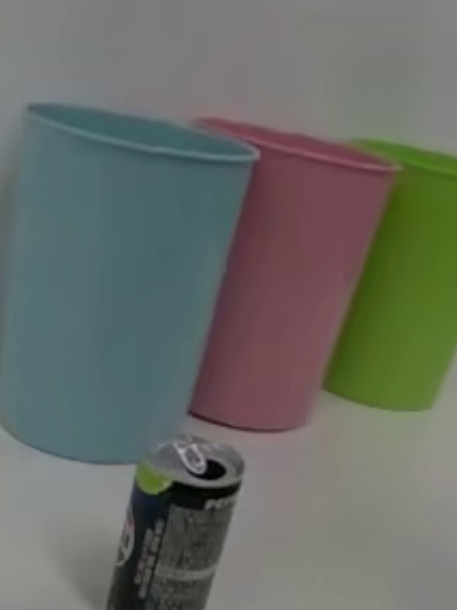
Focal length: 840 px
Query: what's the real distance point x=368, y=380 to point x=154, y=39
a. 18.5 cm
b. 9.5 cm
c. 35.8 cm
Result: c
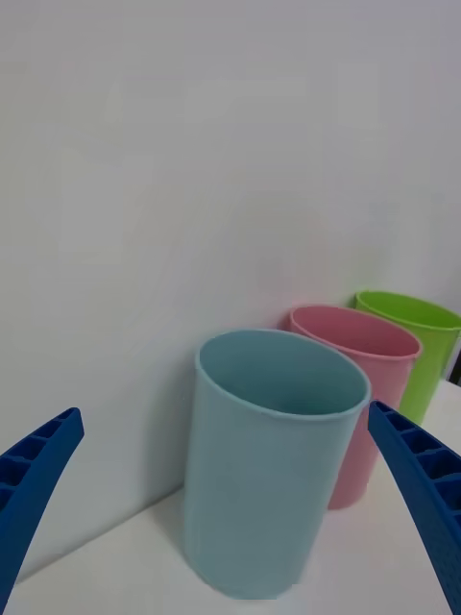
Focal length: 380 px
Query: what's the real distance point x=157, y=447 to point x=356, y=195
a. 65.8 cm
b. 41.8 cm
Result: b
